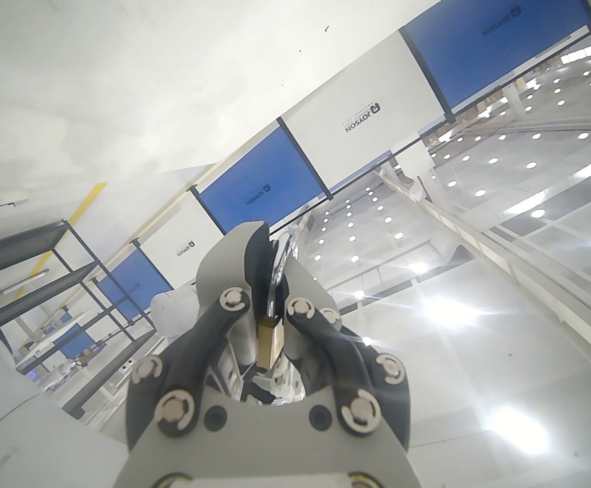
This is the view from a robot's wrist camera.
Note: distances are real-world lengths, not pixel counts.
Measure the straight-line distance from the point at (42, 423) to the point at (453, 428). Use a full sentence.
The point at (42, 423) and the point at (453, 428) sit about 711.2 cm from each other.

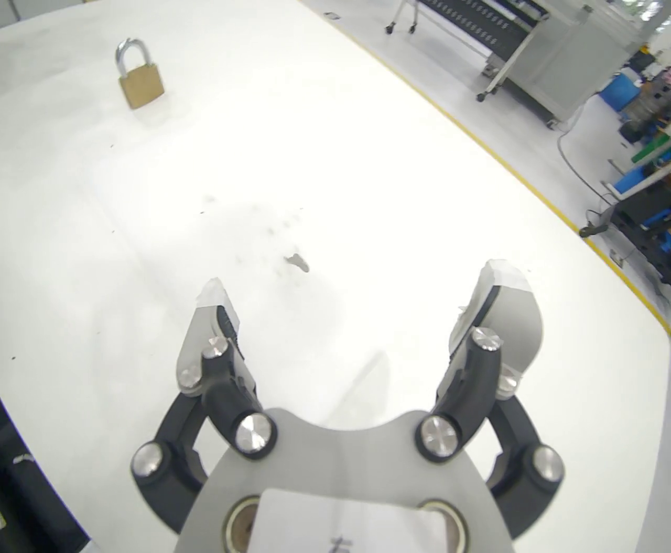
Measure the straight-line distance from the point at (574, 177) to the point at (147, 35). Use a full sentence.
The point at (574, 177) and the point at (147, 35) sit about 278.1 cm from each other.

